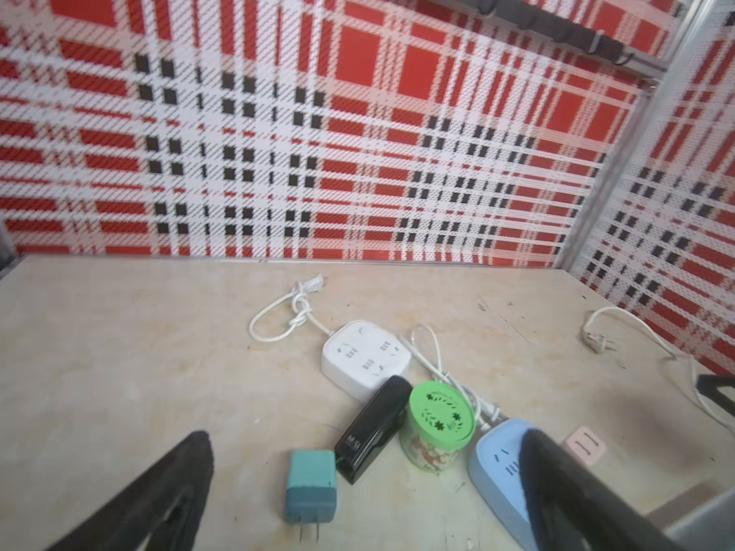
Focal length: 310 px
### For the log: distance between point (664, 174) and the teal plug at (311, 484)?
35.6 inches.

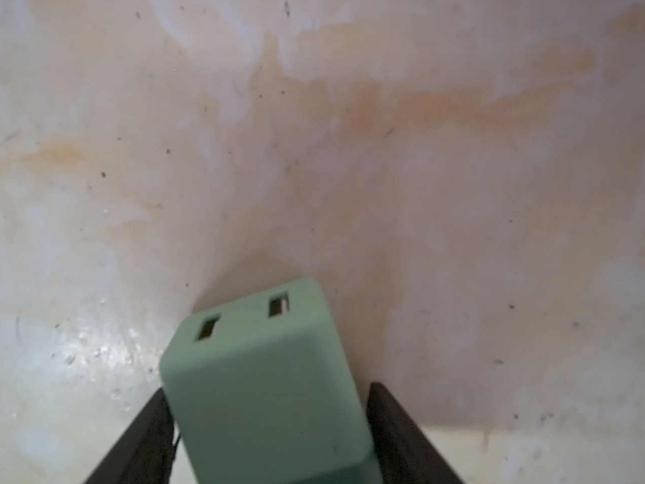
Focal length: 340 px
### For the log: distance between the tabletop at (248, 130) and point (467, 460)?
4.4 inches.

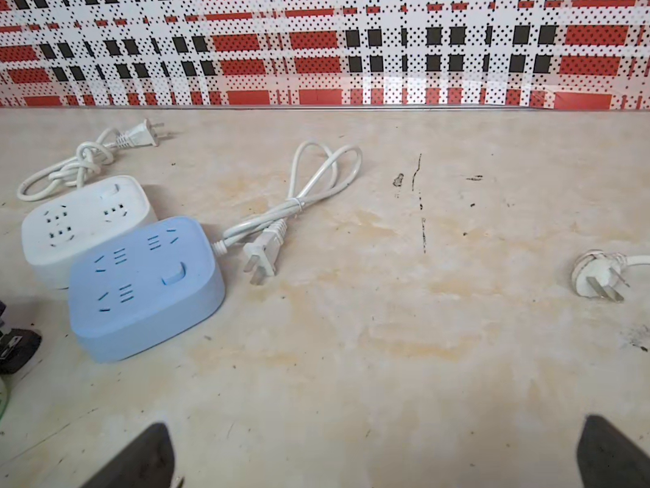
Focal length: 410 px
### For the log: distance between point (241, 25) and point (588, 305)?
20.9 inches.

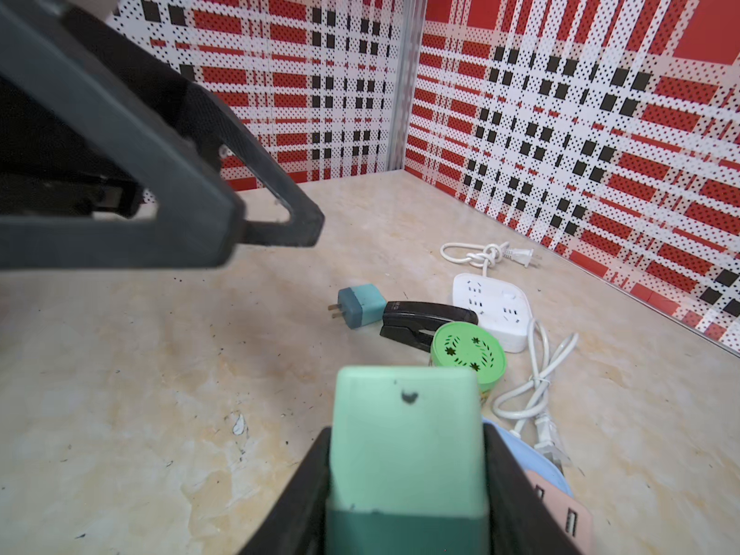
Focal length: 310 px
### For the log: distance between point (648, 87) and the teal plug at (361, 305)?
20.4 inches.

